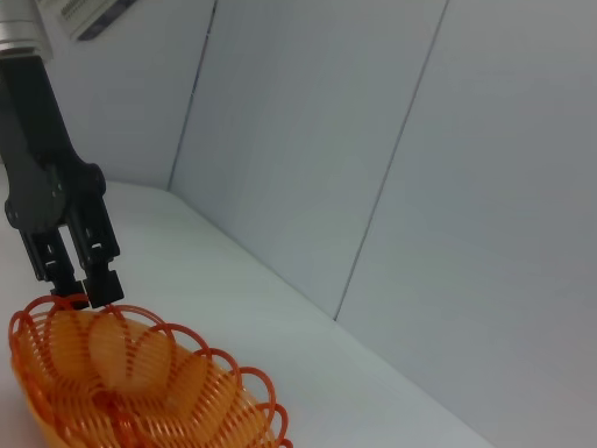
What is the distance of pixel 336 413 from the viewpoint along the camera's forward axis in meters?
0.488

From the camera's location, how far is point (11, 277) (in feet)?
1.772

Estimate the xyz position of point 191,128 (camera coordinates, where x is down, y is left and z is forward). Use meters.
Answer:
(-0.122, 0.137, 0.908)

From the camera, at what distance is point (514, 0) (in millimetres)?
519

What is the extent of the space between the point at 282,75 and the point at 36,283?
0.343 m

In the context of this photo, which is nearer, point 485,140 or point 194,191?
point 485,140

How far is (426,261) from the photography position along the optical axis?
1.879 feet

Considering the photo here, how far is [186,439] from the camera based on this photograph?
1.243 feet

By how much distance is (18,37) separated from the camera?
335mm

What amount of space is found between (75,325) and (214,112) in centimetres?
48.8

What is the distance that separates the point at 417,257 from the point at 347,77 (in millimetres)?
193

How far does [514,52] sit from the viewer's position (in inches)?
20.32

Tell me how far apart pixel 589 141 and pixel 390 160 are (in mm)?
185

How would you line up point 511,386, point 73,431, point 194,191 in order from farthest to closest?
point 194,191 → point 511,386 → point 73,431

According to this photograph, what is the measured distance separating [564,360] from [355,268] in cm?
21.9

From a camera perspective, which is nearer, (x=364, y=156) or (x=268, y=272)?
(x=364, y=156)

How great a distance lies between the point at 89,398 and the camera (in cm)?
38.6

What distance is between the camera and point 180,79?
0.889 metres

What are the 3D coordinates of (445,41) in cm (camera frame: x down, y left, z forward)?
(-14.6, -11.7, 57.1)

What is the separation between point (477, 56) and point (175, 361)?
0.320 meters

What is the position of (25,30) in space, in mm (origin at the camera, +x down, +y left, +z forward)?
(-91, 128, 338)

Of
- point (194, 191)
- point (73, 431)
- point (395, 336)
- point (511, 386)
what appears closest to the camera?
point (73, 431)
